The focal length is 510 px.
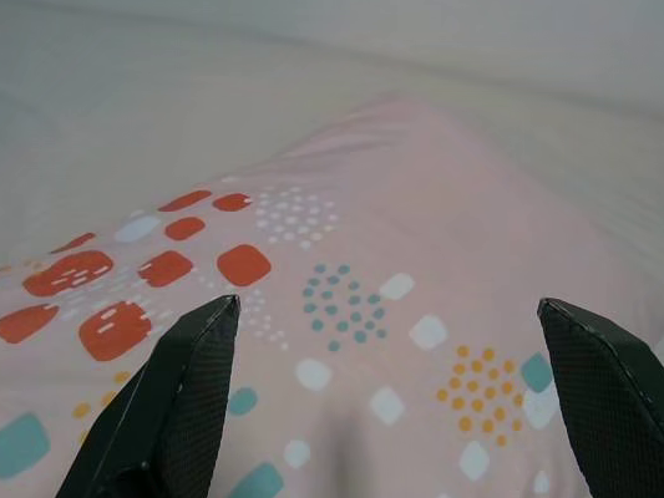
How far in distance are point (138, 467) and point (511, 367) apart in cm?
27.3

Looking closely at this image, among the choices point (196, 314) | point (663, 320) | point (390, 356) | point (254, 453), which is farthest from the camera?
point (663, 320)

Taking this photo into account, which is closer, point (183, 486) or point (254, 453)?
point (183, 486)

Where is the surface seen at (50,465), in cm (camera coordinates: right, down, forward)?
(-12.1, 9.3, 22.3)

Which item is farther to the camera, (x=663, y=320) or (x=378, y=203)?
(x=663, y=320)

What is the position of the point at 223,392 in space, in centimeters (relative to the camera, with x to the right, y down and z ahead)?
(-2.2, 2.9, 10.2)

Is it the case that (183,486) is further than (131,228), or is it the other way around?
(131,228)

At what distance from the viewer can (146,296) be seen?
0.28 metres

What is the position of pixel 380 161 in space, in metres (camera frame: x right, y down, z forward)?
(0.037, -0.067, 0.385)

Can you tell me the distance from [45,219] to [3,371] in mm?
280

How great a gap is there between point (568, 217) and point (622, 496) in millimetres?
368

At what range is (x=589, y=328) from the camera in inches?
3.62

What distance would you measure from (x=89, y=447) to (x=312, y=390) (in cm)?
19.7

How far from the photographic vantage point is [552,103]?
2.718 feet

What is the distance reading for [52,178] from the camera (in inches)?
20.66

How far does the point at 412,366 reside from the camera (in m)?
0.28

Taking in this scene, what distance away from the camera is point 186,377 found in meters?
0.08

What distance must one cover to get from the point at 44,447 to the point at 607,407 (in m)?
0.23

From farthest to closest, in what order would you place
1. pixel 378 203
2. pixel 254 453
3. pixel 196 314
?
1. pixel 378 203
2. pixel 254 453
3. pixel 196 314

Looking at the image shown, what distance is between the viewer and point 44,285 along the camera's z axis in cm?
28.1

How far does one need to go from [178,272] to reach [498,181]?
0.26 metres

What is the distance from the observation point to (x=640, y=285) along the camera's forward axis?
1.344ft

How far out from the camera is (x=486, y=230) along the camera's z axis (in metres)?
0.36
